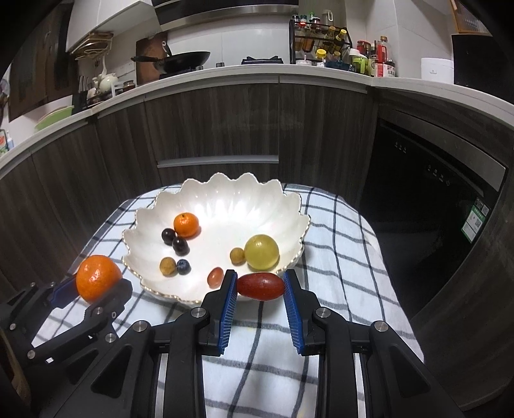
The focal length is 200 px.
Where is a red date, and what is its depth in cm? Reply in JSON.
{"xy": [261, 286], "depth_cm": 10.9}
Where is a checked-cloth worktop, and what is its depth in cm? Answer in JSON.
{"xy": [337, 257], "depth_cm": 29.0}
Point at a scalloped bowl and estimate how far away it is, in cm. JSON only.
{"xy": [289, 206], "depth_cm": 32.1}
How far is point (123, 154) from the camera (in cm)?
80.9
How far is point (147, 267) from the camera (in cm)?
25.2
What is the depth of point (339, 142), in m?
0.733
